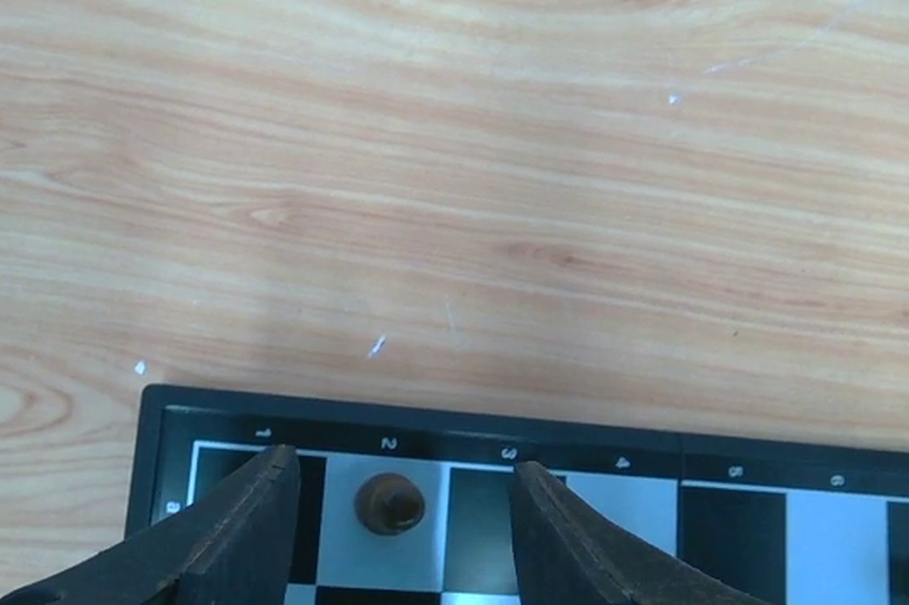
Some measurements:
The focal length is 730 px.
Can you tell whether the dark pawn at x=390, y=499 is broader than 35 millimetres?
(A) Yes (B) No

(B)

